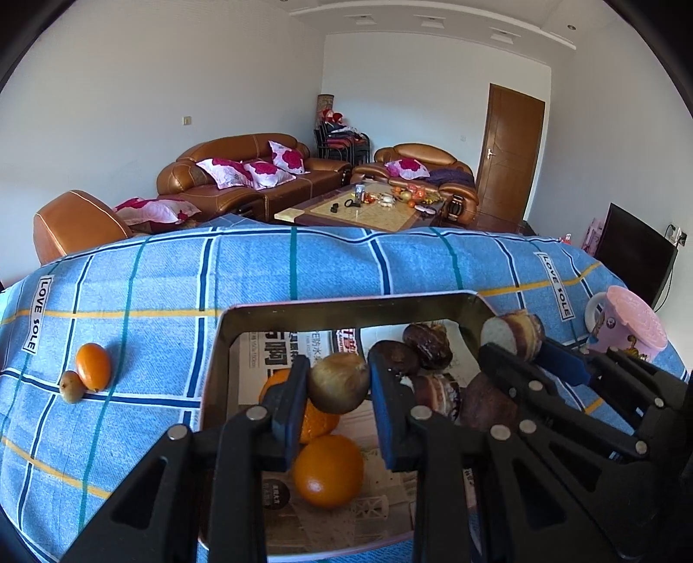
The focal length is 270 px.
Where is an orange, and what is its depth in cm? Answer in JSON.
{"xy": [328, 470], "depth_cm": 10.4}
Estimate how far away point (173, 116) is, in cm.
163.7
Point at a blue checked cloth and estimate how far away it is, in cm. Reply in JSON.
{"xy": [150, 298], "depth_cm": 19.3}
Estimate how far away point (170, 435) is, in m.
0.060
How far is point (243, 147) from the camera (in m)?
2.276
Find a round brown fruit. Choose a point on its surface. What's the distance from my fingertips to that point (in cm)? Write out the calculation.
Where the fingertips would meet: pixel (338, 365), depth ≈ 13.1 cm
Round brown fruit: pixel (340, 380), depth ≈ 10.2 cm
Ahead = object depth − fingertip depth = 10.2 − 13.1 = -2.9 cm
Right of the fingertips ≈ 0.1 cm
Down from the fingertips ≈ -0.2 cm
Total distance = √(ahead² + right² + down²) = √((-2.9)² + 0.1² + (-0.2)²) = 2.9 cm
